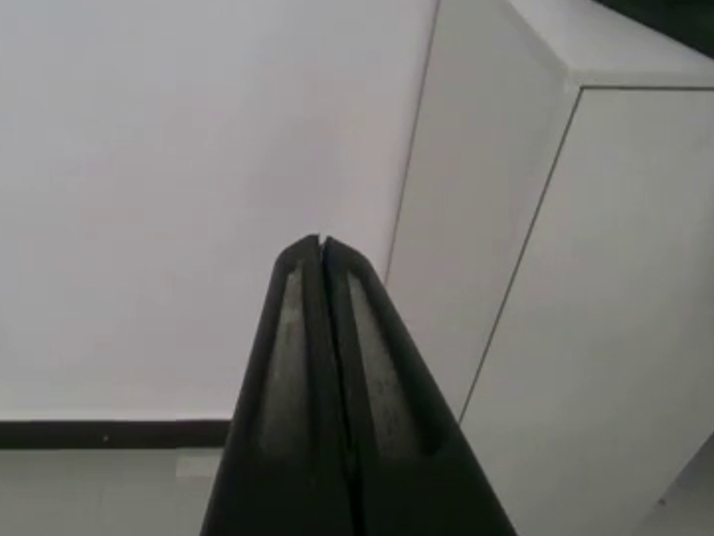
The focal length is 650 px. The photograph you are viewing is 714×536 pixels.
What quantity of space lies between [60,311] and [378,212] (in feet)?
1.178

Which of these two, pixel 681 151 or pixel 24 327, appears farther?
pixel 24 327

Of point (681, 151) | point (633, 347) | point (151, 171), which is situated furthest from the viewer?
point (151, 171)

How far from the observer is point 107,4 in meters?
0.490

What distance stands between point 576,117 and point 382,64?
259 millimetres

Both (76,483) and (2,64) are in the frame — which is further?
(76,483)

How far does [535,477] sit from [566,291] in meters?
0.236

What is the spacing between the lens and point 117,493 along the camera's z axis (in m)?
0.787

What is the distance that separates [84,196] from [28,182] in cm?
5.1

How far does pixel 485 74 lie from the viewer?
1.413 feet

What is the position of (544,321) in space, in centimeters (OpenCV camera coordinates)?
(11.9, 3.5, 43.4)

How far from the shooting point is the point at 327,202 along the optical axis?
63.5cm

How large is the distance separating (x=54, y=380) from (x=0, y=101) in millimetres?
357

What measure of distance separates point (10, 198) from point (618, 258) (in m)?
0.513

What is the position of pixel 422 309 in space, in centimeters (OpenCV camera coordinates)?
(5.4, 3.6, 56.6)

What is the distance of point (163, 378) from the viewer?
2.486 ft

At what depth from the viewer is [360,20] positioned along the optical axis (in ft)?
1.757

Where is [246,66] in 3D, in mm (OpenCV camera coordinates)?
(-94, -170, 540)

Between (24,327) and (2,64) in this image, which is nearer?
(2,64)

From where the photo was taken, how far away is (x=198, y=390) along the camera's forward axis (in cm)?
78.0

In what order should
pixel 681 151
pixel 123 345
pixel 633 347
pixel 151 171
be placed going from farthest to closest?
pixel 123 345, pixel 151 171, pixel 633 347, pixel 681 151

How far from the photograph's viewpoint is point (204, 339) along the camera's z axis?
72.7 cm

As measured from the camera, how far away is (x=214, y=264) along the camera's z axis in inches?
26.02
